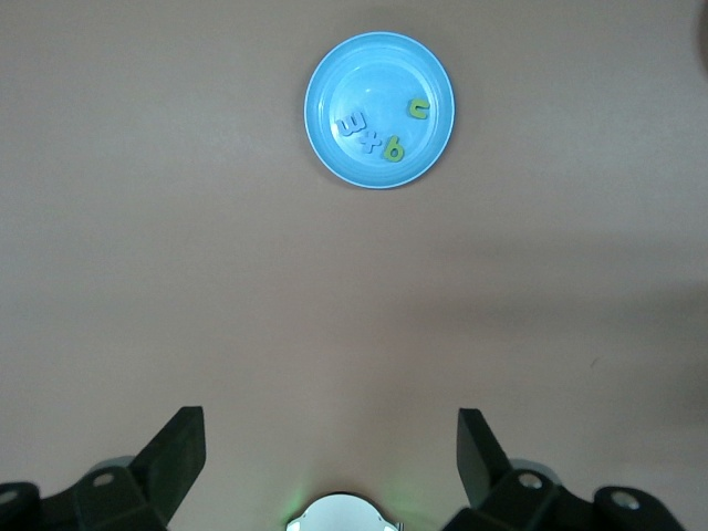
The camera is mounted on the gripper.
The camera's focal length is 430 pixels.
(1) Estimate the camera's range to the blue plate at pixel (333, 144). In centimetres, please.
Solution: 59.2 centimetres
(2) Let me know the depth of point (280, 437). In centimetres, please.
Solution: 69.4 centimetres
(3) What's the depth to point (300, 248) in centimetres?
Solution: 63.2 centimetres
